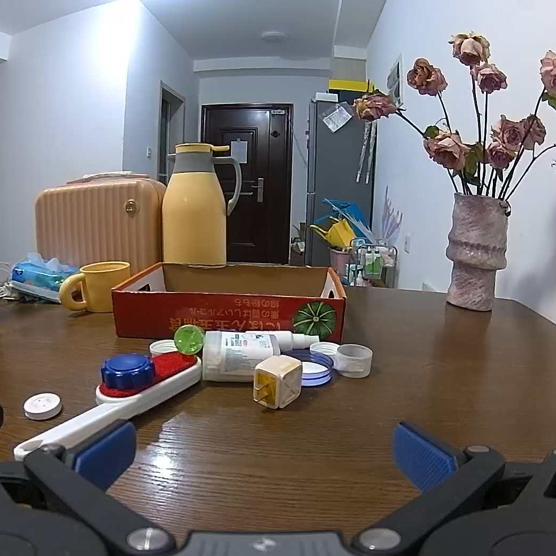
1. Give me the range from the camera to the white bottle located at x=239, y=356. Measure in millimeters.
It's about 414 millimeters away.
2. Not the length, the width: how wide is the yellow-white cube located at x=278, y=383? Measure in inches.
Roughly 1.9 inches.
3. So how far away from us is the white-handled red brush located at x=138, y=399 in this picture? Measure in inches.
Somewhere near 13.6 inches.
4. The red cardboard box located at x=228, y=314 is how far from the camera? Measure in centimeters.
Close to 52.5 centimeters.
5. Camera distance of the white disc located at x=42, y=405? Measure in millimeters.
The depth is 346 millimeters.
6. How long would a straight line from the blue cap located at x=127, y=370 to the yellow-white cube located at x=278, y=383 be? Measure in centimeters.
My estimate is 14.2 centimeters.
